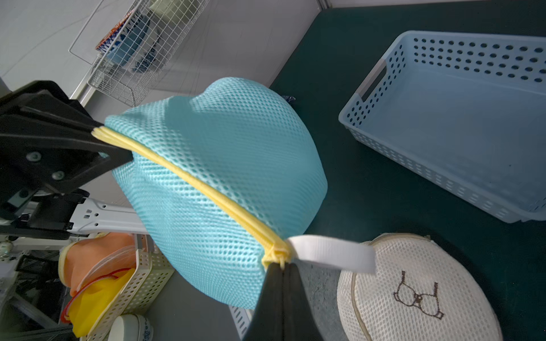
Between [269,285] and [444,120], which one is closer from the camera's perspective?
[269,285]

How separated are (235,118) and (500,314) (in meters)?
0.390

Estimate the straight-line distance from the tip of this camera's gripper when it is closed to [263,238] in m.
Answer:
0.019

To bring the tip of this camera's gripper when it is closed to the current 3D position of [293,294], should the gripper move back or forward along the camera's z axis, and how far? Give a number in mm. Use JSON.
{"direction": "back", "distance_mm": 24}

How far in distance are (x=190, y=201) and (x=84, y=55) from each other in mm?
610

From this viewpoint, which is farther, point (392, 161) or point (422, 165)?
point (392, 161)

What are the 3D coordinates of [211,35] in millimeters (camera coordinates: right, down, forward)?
(-211, -372, 585)

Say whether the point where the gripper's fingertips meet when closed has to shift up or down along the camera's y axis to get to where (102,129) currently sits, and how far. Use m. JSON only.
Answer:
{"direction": "up", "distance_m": 0.077}

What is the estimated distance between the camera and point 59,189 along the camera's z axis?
0.165 m

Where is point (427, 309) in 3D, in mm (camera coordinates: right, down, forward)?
(185, 168, 240)

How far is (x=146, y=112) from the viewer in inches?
6.02

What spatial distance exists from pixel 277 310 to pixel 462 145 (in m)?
0.414

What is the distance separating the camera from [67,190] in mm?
170

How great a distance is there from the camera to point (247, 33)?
25.05 inches

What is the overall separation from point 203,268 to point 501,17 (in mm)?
644

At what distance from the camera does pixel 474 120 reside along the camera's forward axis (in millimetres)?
330

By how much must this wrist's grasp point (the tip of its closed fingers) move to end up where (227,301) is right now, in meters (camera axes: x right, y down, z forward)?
(-0.041, 0.046, 0.051)

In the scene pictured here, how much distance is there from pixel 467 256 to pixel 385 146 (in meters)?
0.188

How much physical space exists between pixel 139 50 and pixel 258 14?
0.384 meters

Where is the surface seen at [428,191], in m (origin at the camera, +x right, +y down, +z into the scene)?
(0.257, 0.042, 0.333)

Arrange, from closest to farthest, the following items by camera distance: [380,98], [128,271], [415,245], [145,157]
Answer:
[145,157], [415,245], [380,98], [128,271]

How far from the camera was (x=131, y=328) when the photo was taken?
54.9cm

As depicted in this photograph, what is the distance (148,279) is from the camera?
0.584 m

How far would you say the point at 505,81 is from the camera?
32.3cm

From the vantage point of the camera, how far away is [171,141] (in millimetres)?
129

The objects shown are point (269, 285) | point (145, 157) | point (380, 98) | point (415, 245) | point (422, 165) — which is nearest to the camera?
point (269, 285)

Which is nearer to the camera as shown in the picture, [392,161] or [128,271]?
[392,161]
